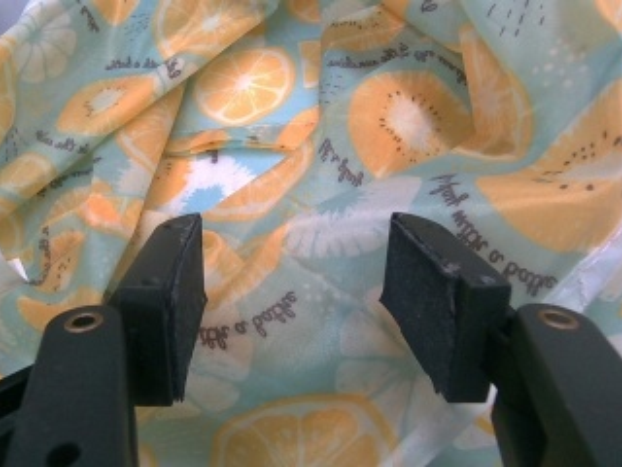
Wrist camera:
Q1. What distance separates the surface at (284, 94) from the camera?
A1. 19.4 centimeters.

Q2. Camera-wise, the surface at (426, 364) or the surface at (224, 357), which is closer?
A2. The surface at (426, 364).

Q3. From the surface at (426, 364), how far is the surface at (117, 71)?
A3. 18.7 centimeters.

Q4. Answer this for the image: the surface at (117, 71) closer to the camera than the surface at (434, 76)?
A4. No.

